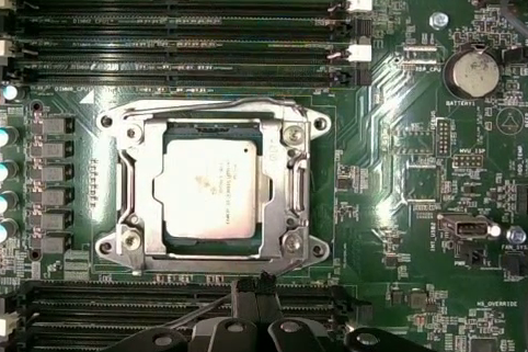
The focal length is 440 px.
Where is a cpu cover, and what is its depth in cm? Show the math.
Position in the image: (287, 172)
Endpoints: (116, 185), (309, 185)
Size in pixels = 309 − 116 = 193 px
Actual size ≈ 8.3 cm
Depth = focal length × actual size / size in pixels = 440 × 8.3 / 193 = 18.9 cm
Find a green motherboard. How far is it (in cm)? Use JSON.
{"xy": [398, 172], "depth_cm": 19.1}
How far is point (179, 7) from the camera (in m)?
0.189
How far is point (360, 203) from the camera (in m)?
0.191
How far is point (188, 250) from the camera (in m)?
0.190
